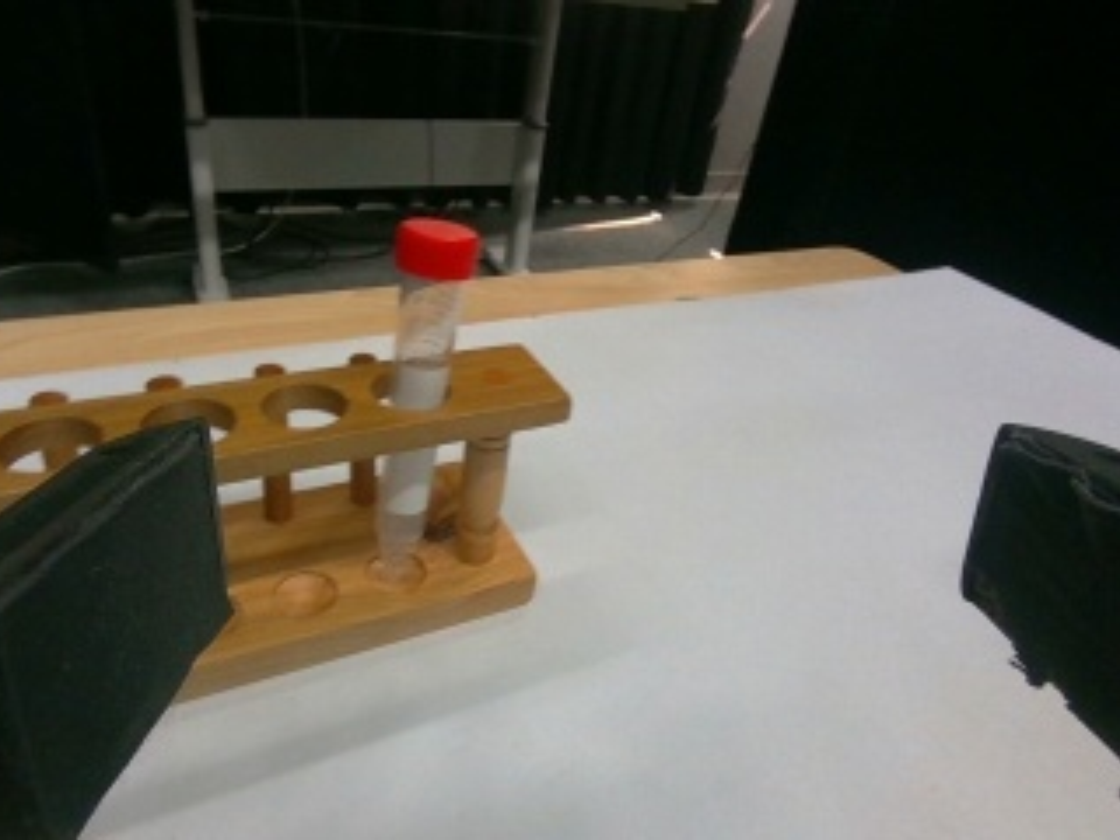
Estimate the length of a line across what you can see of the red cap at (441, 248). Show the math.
True span ≈ 2.1 cm
Opposite edges: (397, 248), (477, 248)
Apparent span = 477 − 397 = 80 px
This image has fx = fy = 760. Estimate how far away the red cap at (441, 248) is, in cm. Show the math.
Distance = focal length × true span ÷ apparent span = 760 × 2.1 ÷ 80 = 19.9 cm
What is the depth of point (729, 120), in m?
2.66
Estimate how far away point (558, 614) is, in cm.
26.7
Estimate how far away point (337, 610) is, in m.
0.24
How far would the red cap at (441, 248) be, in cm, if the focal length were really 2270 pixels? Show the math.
Distance = focal length × true span ÷ apparent span = 2270 × 2.1 ÷ 80 = 59.6 cm
